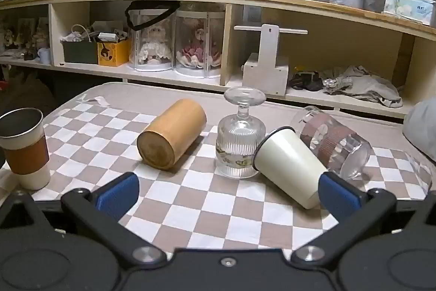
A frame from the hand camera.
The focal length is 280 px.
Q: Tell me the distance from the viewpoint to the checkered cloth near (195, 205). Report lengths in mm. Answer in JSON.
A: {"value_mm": 358}
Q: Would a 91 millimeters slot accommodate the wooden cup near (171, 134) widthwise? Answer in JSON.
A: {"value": true}
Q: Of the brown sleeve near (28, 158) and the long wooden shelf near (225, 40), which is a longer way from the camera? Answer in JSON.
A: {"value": "long wooden shelf"}
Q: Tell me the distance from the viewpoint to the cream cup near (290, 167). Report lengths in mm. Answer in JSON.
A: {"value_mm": 363}
